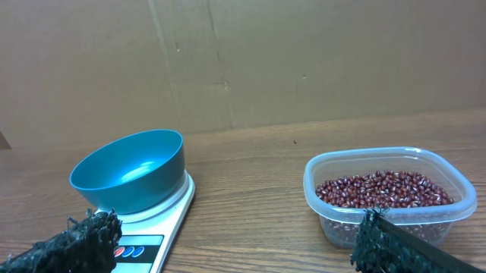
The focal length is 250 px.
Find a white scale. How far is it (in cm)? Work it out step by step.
Pixel: (150, 227)
Edge pixels: (131, 213), (176, 235)
Apparent size = √((176 - 131)² + (235 - 213)²) = 50 px
True size ≈ 7.2 cm
Distance from the camera = focal length × true size / apparent size = 250 × 7.2 / 50 = 36.0 cm
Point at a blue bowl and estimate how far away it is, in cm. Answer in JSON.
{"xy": [150, 151], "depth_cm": 45.1}
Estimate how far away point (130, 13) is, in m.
0.57
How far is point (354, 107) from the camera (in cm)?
57.5
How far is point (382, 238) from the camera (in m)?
0.08
